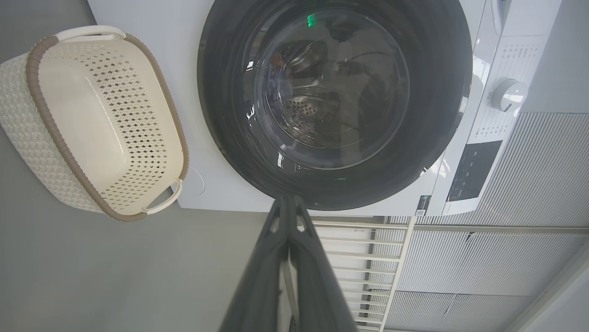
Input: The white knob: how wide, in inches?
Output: 1.8 inches
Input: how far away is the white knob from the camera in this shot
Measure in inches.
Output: 13.7 inches
